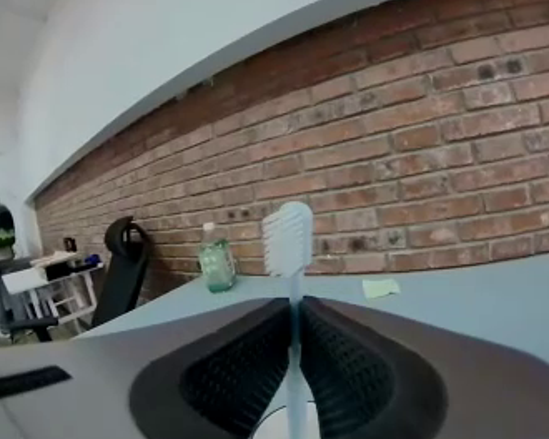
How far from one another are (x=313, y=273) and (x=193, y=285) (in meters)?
0.419

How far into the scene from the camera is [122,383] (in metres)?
0.051

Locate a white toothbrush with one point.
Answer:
[291,293]

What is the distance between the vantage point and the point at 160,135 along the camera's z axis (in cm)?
98.6

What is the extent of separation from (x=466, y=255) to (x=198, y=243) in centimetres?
88.5

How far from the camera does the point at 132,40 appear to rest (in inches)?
30.98

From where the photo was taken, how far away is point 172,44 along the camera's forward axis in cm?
67.2

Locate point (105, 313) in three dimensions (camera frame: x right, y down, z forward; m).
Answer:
(-0.755, 0.443, 1.031)

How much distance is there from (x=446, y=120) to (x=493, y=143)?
0.123 m

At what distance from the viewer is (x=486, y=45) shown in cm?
37.9

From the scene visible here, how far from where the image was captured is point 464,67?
0.421 metres

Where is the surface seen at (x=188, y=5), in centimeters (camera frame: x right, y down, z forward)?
(-29.0, -66.3, 60.8)

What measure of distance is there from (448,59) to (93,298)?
207.9 centimetres

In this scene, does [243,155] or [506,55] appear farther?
[243,155]

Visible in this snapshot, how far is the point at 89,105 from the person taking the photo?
1.060m

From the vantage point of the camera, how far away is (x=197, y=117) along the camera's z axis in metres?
0.859

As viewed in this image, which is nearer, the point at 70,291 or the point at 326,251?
the point at 326,251

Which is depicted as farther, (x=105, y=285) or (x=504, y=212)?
(x=105, y=285)
